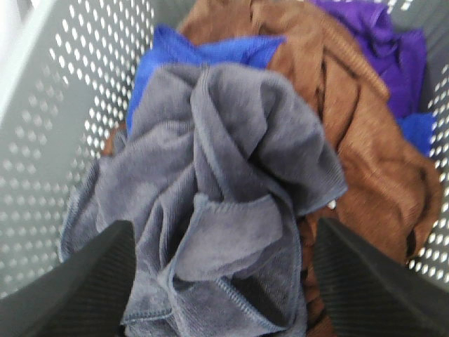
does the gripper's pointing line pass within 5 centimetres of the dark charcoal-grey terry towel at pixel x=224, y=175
yes

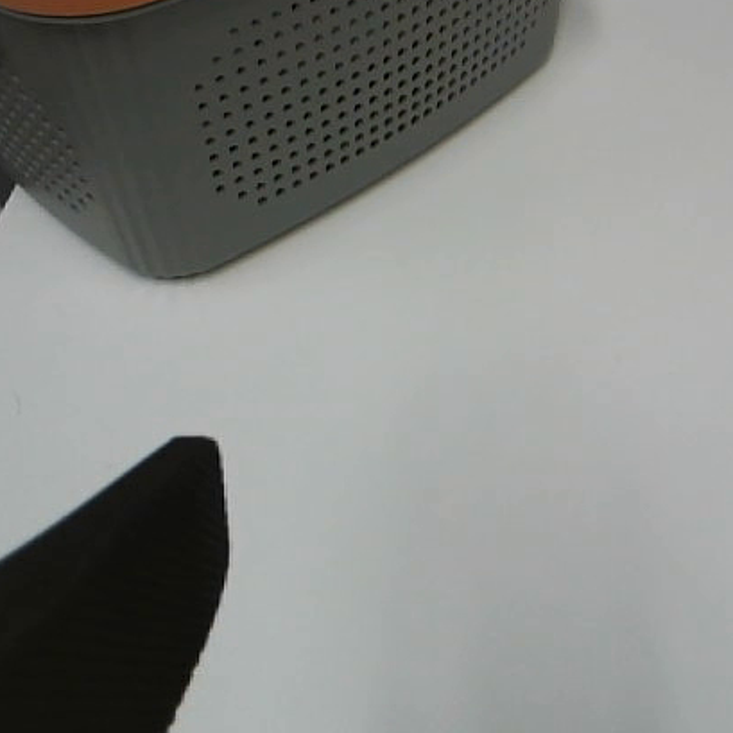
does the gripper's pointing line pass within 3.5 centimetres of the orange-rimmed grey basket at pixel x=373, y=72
no

